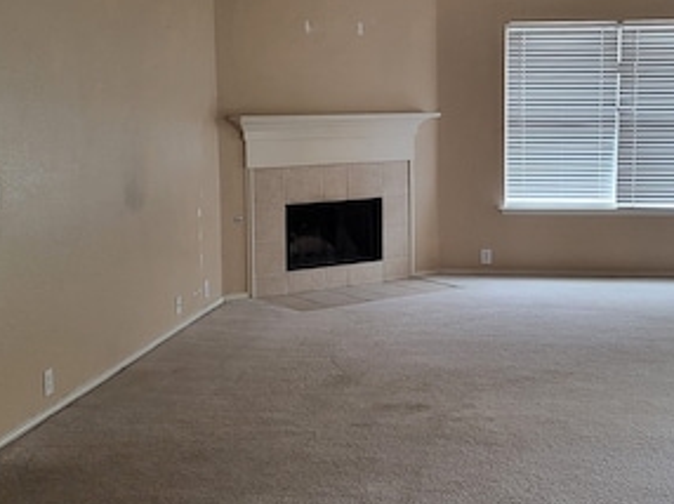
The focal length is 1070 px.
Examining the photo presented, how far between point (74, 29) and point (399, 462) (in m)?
2.59

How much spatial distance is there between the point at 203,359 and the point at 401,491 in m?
2.29

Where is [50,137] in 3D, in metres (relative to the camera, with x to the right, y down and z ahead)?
(-1.29, -0.52, 4.93)

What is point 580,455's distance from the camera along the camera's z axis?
4.24m

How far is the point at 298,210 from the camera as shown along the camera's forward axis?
7.90 metres

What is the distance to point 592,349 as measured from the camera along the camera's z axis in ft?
19.8

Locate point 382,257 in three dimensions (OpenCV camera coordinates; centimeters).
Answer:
(37, 5, 845)

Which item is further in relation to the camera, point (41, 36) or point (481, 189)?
point (481, 189)

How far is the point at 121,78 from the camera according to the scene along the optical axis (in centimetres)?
574

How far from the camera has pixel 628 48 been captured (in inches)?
333

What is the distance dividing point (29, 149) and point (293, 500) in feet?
6.53

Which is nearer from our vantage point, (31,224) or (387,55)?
(31,224)

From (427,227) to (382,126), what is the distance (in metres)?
1.06

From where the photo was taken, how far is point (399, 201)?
8479 millimetres

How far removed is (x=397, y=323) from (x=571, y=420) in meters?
2.23

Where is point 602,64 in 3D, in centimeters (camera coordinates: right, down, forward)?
(214, -151, 852)

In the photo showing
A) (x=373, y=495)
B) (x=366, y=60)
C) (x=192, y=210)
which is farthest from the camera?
(x=366, y=60)

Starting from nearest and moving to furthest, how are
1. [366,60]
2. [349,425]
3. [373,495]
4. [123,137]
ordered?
[373,495] < [349,425] < [123,137] < [366,60]

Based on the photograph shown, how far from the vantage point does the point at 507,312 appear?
7.15m

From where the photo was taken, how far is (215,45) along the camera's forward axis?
7357 mm

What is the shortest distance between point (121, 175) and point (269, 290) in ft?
7.37

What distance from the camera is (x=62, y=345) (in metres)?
5.07
